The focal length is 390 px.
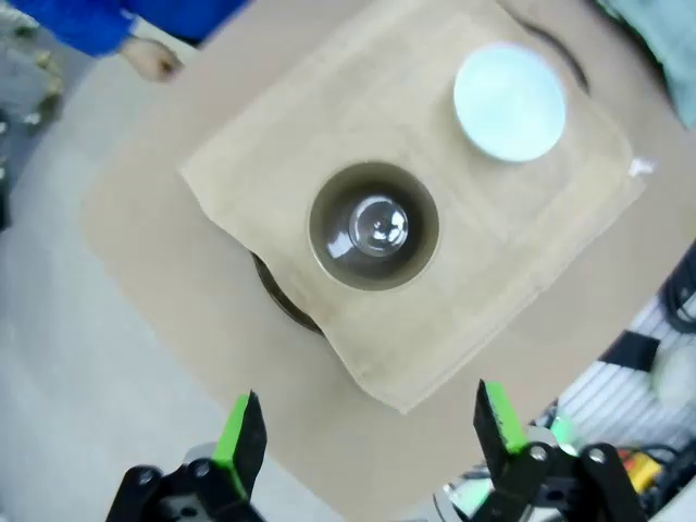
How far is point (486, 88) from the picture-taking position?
0.329 metres

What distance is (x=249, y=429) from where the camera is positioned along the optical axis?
0.383 feet

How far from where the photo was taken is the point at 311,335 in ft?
1.394

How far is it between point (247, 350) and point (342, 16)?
39.8cm

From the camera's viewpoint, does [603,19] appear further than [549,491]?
Yes

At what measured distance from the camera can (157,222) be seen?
0.428 m

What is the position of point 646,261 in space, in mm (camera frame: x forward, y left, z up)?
(384, -367, 8)

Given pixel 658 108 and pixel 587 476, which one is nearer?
pixel 587 476

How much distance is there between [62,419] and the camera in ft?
4.595

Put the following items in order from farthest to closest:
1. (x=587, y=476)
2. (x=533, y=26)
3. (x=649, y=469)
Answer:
(x=649, y=469) → (x=533, y=26) → (x=587, y=476)

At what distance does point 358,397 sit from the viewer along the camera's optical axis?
427mm

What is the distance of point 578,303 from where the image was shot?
0.397 meters

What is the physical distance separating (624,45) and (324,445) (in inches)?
25.06

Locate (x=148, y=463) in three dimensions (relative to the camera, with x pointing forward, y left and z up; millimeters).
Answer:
(1373, 836, -826)

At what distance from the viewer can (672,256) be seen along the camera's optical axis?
1.244ft

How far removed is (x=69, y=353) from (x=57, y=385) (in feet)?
0.682

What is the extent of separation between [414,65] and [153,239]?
1.167 feet

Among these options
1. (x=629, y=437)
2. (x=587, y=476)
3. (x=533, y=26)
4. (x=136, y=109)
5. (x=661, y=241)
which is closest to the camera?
(x=587, y=476)

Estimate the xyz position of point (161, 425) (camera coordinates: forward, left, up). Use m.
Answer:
(1.346, 0.727, -0.619)

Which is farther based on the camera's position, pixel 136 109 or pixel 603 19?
pixel 136 109

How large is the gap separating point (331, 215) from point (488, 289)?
0.214 m

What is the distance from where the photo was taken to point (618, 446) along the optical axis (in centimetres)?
54.5

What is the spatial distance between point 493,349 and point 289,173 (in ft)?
0.954
